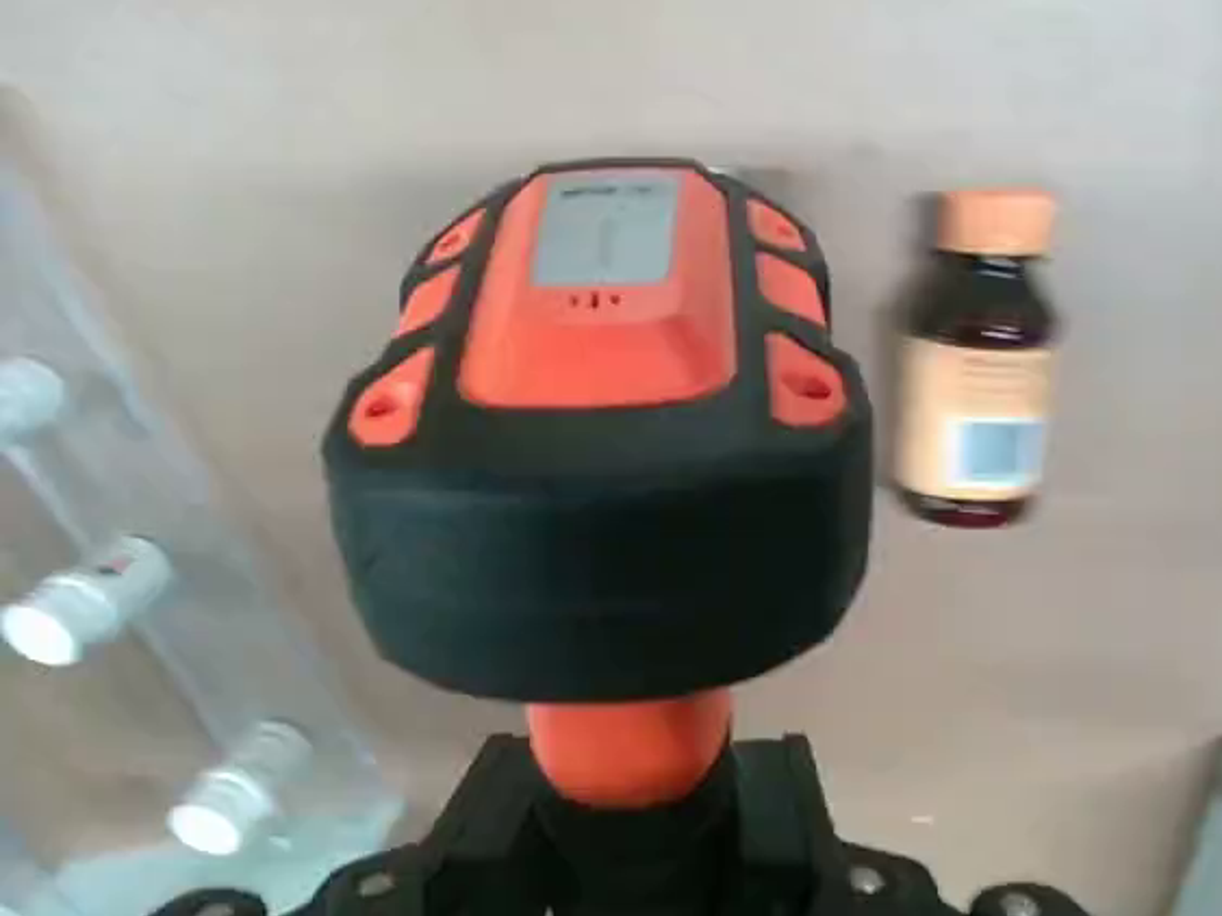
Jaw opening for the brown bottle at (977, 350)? It measures about 4.1 cm.
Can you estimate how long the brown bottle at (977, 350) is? Maybe 9.8 cm.
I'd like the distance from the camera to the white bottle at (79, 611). Estimated at 33.3 cm.
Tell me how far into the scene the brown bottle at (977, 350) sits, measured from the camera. The camera is 24.1 cm from the brown bottle at (977, 350).
